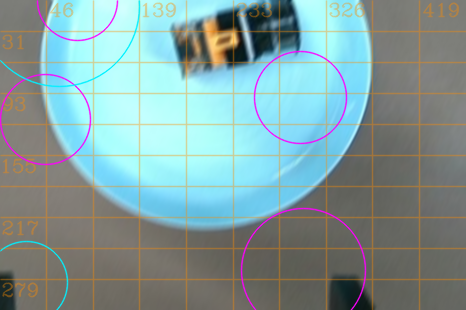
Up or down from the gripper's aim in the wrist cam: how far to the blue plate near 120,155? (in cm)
up by 1.8 centimeters

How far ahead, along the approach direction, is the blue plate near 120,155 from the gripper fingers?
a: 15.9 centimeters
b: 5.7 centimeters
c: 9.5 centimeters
a

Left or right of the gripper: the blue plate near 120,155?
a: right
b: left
b

